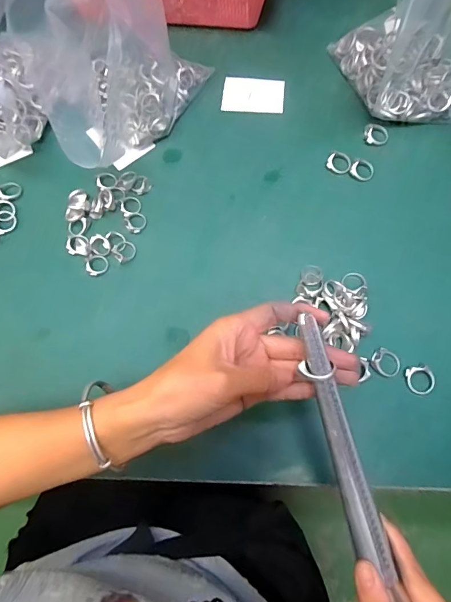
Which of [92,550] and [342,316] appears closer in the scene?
[342,316]

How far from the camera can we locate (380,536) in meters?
0.266

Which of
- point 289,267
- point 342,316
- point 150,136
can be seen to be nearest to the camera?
point 342,316

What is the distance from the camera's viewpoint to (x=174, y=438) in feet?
0.894

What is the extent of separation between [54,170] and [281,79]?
0.301 metres

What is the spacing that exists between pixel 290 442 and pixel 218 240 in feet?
0.704

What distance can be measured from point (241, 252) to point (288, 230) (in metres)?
0.057

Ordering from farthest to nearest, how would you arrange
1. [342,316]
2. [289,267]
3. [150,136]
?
1. [150,136]
2. [289,267]
3. [342,316]

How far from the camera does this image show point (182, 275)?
0.421 m

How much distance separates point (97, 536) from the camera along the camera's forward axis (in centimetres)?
43.4

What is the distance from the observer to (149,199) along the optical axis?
452mm

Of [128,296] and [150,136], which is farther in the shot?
[150,136]

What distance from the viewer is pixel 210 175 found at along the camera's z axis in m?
0.463

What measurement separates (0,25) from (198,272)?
1.615 feet

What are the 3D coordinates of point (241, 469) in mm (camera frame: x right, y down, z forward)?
(15, 150, 363)

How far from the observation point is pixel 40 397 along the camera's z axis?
0.390 meters

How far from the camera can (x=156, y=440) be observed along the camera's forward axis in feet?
0.889

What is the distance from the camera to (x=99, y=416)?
26.4 centimetres

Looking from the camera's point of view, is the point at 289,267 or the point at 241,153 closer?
the point at 289,267

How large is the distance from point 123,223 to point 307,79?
0.964ft

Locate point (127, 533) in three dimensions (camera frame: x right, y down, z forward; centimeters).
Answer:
(-10.5, 24.8, 43.6)

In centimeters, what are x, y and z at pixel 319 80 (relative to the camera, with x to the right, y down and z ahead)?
(11.7, -27.4, 49.4)

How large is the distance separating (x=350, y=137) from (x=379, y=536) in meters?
0.398
